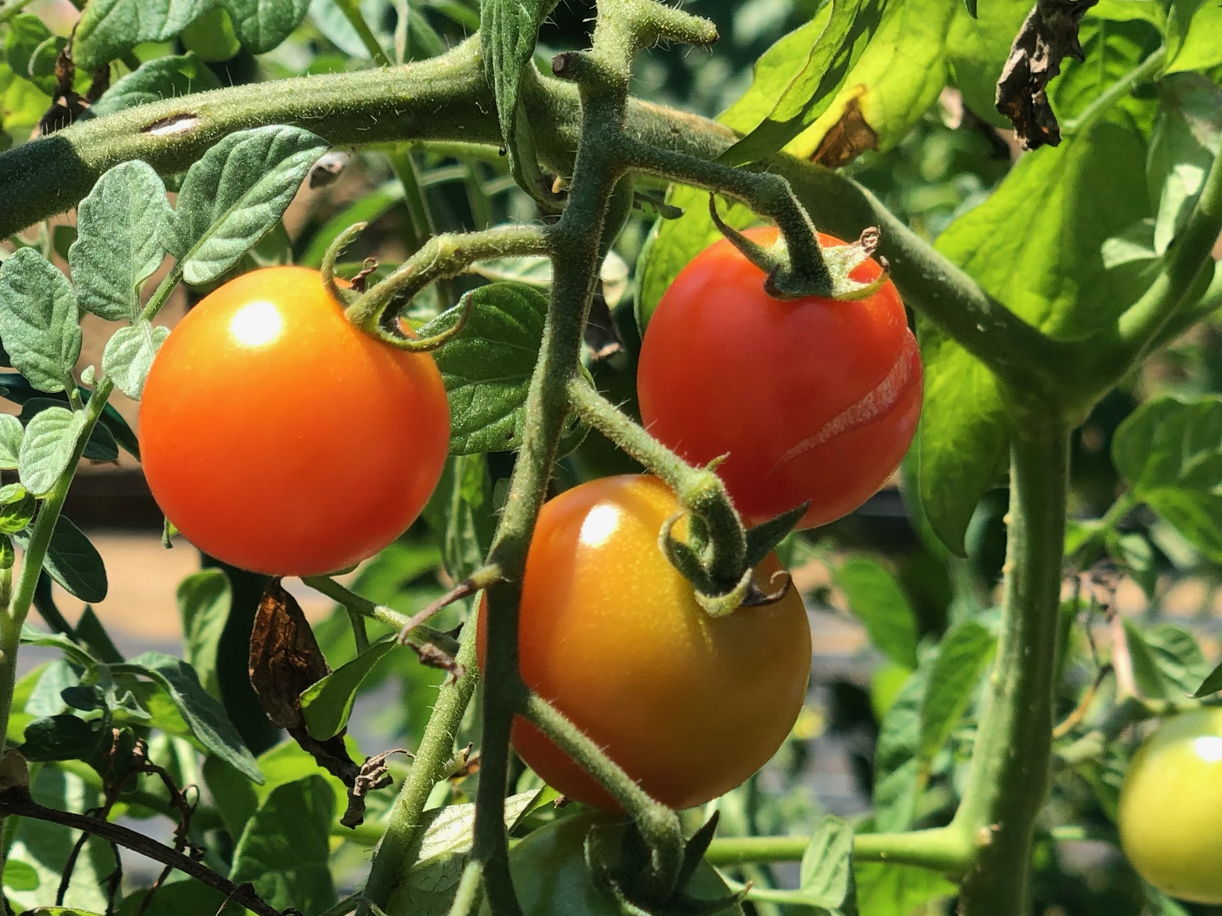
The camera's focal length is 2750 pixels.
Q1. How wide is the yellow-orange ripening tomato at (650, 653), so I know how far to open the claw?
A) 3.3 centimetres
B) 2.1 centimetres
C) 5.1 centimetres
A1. A) 3.3 centimetres

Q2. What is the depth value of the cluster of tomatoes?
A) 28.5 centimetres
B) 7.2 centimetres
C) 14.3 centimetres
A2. A) 28.5 centimetres

